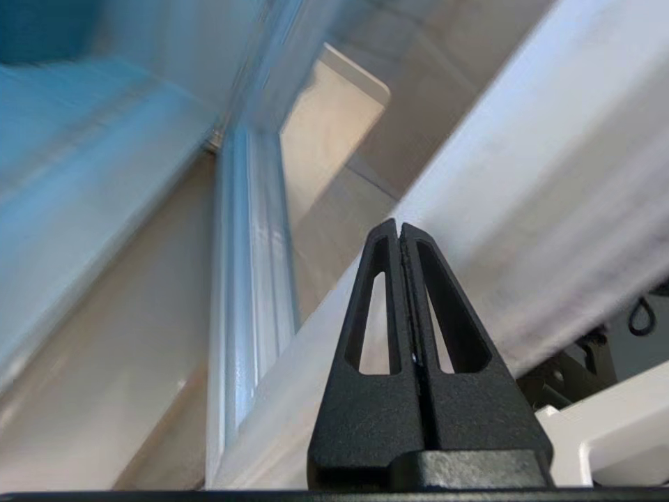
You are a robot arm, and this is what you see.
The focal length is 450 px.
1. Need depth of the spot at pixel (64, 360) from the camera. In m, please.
0.289 metres.
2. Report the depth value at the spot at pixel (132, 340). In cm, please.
31.7 centimetres.
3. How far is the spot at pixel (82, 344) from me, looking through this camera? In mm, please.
300 millimetres.
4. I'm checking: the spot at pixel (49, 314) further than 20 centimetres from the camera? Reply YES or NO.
YES.
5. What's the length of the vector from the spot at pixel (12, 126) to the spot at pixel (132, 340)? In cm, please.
16.8 centimetres.
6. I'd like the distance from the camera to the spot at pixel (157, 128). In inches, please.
15.5 inches.
